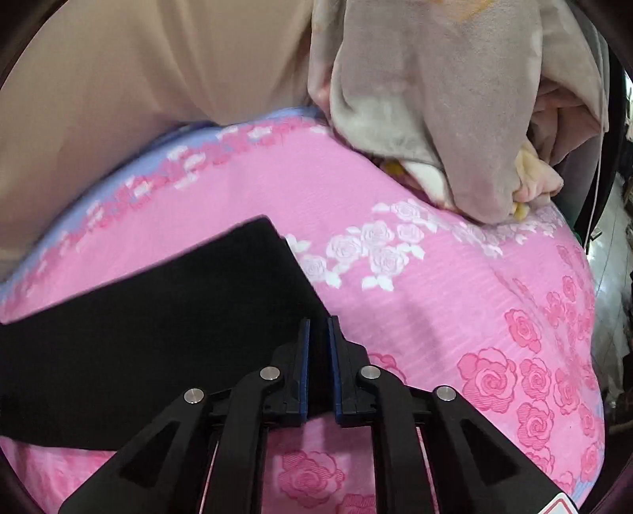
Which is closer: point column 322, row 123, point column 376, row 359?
point column 376, row 359
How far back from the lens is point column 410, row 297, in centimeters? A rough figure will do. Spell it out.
fifteen centimetres
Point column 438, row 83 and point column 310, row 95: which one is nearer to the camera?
point column 438, row 83
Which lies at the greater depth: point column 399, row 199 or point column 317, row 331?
point column 399, row 199
